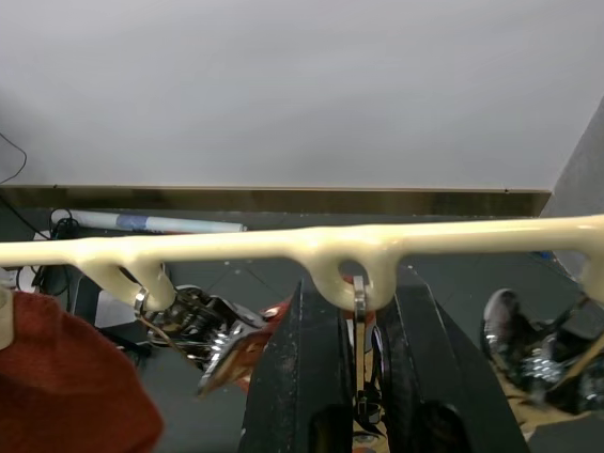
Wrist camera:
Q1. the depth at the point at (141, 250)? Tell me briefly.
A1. The depth is 7.9 centimetres.

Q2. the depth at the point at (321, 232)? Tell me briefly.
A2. The depth is 7.4 centimetres.

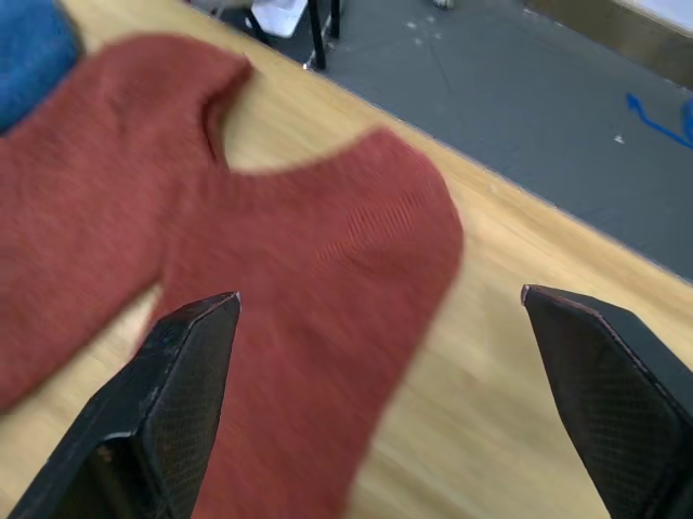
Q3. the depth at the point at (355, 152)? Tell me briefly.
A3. The depth is 15.7 centimetres.

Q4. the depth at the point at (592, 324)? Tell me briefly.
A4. The depth is 7.5 centimetres.

